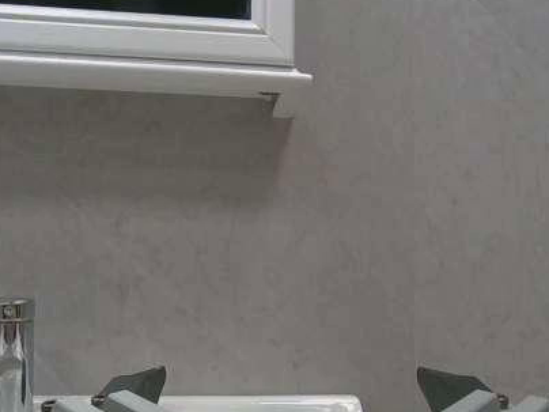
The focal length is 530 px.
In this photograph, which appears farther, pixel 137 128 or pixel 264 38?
pixel 137 128

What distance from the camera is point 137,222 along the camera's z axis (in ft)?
2.191

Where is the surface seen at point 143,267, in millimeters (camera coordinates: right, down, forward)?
(-165, 77, 660)

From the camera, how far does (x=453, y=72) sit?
2.471 ft

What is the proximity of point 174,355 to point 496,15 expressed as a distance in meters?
0.642

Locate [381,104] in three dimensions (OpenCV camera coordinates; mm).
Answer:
(143, -136, 733)

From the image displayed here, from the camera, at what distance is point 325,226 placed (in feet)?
2.289

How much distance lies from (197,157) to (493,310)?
0.444 m

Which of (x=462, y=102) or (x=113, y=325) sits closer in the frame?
(x=113, y=325)

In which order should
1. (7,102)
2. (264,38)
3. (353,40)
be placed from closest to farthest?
(264,38) → (7,102) → (353,40)

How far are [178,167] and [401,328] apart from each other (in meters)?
0.357

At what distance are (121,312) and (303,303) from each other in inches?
9.04

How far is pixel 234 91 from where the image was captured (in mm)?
637

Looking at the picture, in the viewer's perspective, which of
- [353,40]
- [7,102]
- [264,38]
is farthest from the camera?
[353,40]

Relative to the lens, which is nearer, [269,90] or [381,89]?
[269,90]

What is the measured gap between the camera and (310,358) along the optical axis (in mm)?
669

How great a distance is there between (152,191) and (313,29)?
12.03 inches

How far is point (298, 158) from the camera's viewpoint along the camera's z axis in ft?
2.320

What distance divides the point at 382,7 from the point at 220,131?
284 mm

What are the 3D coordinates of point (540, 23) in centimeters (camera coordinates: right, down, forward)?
(37.6, -25.7, 78.1)

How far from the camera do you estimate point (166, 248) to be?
66.7cm

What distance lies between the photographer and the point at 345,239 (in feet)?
2.291

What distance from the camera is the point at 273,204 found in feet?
2.275
